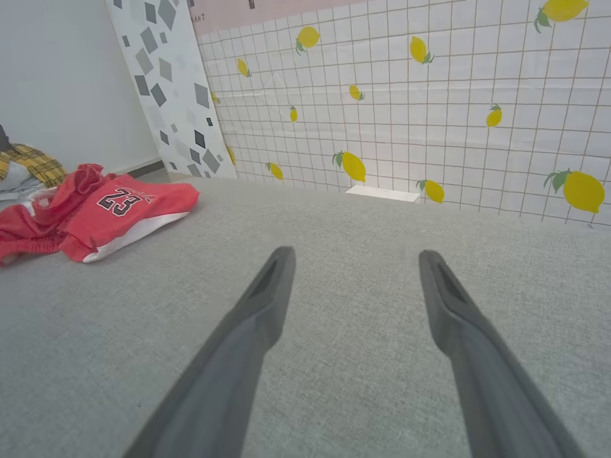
<question>Which of point x=21, y=131 and point x=600, y=402 is at the front, depth-wise? Reply in plain English.</question>
<answer>Point x=600, y=402 is in front.</answer>
<question>How much distance separates the camera from point x=53, y=148? Reply in plain English.</question>
<answer>It's 1626 mm away.</answer>
<question>Could you tell me how far apart point x=21, y=131 and point x=400, y=297 really are? Reply in plain English.</question>
<answer>~1933 mm</answer>
